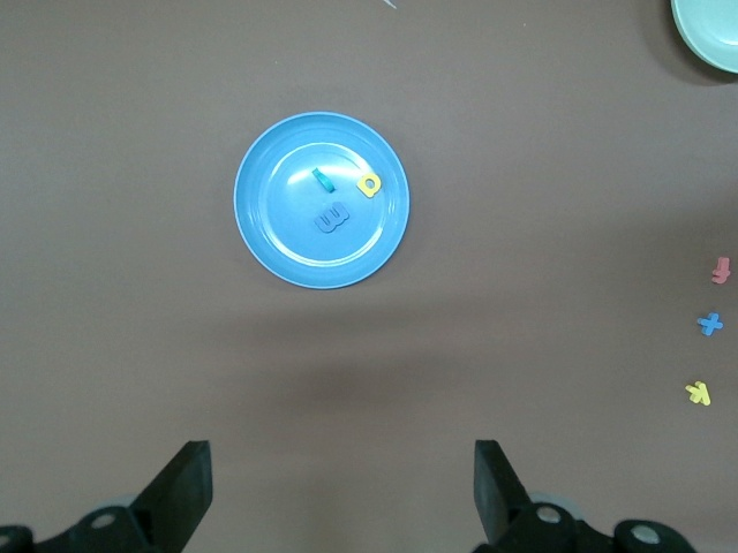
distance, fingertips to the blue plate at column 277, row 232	0.390 m
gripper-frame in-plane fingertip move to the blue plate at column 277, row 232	left by 0.101 m; up by 0.088 m
